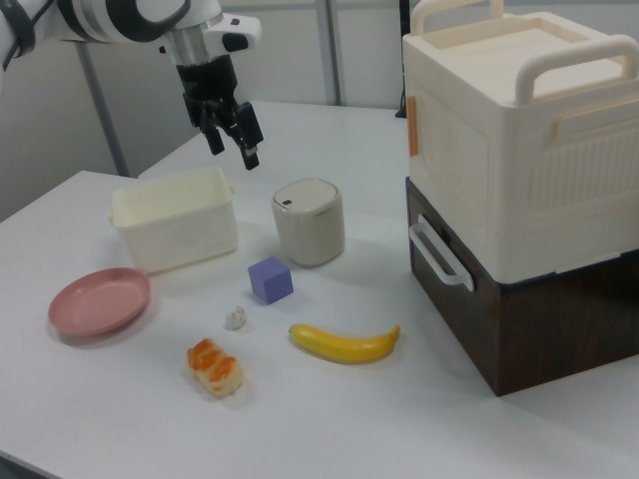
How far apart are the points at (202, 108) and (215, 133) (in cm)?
7.1
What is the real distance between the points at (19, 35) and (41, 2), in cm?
5.3
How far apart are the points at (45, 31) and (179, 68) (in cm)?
17.3
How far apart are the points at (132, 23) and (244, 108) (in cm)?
19.1
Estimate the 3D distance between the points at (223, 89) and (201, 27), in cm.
8.9
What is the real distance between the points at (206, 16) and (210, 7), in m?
0.013
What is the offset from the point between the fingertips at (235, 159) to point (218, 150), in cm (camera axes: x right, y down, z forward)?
-3.0, -1.8, 2.6
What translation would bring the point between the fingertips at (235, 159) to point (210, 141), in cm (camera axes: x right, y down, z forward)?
-4.0, -2.9, 1.0
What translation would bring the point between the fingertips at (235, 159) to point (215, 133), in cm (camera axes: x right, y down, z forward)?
-3.3, -4.2, 1.2
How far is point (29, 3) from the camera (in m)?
0.703
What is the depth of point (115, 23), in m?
0.683
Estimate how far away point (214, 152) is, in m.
0.953
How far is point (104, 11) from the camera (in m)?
0.677
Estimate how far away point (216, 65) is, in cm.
81.3
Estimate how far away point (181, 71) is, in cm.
82.1
